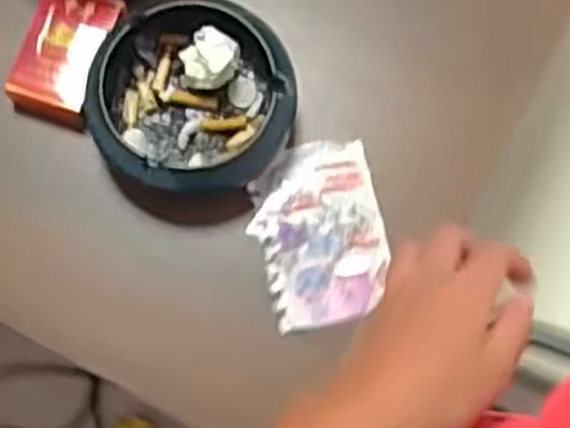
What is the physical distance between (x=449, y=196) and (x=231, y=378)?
0.26 m

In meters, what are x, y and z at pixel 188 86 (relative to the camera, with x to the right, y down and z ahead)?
(-0.066, -0.085, 0.588)

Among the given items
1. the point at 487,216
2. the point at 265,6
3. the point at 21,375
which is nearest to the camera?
the point at 265,6

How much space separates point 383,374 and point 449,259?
0.314 ft

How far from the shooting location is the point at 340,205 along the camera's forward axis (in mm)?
595

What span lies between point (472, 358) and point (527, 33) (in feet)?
1.44

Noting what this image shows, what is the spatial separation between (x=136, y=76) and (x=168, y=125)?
0.04 metres

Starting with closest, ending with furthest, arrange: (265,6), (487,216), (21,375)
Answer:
(265,6) < (487,216) < (21,375)

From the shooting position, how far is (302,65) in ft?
2.43

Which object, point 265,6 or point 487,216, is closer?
point 265,6

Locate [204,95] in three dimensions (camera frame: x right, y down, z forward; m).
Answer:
(-0.055, -0.080, 0.591)

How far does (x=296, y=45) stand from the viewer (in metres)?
0.74

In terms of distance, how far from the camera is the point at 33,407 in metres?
1.28

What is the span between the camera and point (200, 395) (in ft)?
2.26

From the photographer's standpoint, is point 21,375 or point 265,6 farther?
point 21,375

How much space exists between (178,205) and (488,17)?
34.3cm

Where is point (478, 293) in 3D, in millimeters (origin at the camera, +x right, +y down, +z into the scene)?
(98, 41, 443)

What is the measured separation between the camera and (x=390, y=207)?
786 millimetres

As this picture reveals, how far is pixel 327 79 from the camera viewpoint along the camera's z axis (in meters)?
0.75

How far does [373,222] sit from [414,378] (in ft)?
0.68

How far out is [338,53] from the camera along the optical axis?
0.75 m

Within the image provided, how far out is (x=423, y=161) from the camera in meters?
0.79
